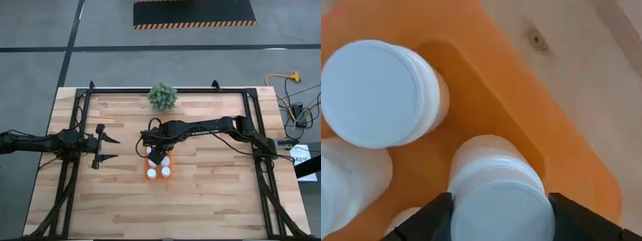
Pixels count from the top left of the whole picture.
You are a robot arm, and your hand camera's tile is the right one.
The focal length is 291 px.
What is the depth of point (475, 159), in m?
0.120
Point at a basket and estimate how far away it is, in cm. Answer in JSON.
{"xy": [570, 170], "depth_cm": 17.4}
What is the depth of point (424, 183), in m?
0.173
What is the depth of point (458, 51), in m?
0.161
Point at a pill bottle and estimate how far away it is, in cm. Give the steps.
Position in the image: (501, 217)
Opposite edges: (454, 208), (549, 202)
Size in pixels = √((549 − 454)² + (208 − 202)²) = 95 px
Actual size ≈ 3.1 cm
Depth = focal length × actual size / size in pixels = 291 × 3.1 / 95 = 9.5 cm
